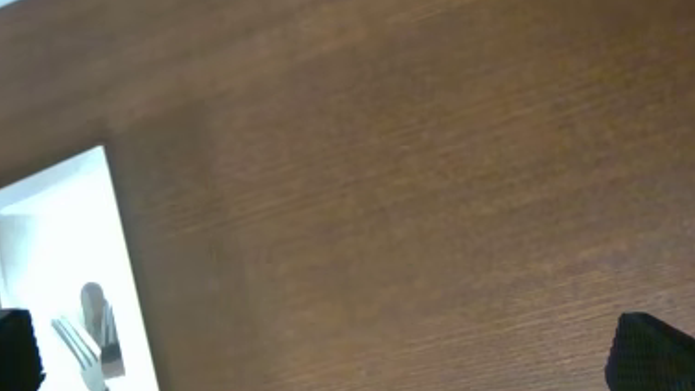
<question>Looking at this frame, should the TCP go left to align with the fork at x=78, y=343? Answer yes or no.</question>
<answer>yes</answer>
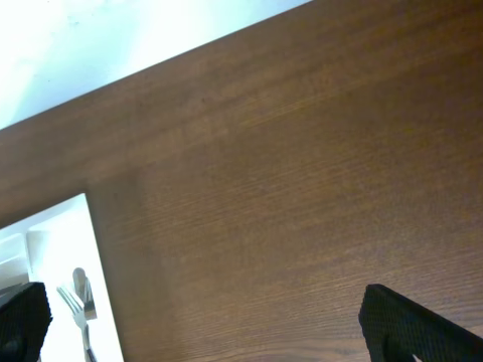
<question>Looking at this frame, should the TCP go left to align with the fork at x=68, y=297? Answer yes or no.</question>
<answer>yes</answer>
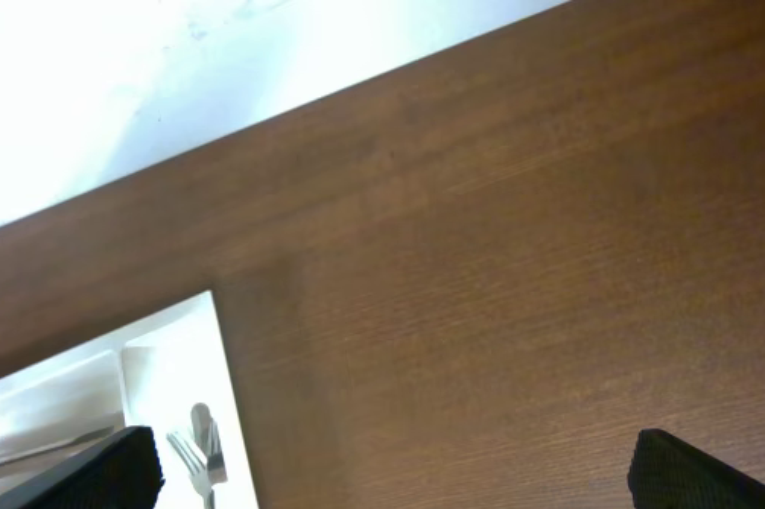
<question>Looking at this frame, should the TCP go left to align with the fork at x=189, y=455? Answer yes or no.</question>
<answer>yes</answer>
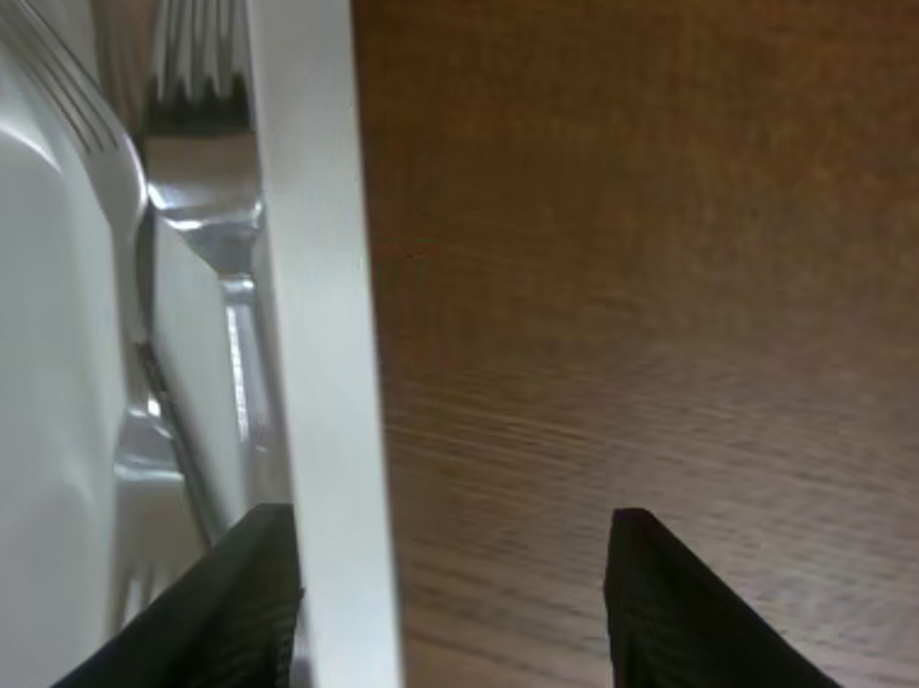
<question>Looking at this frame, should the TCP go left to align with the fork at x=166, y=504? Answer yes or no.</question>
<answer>yes</answer>
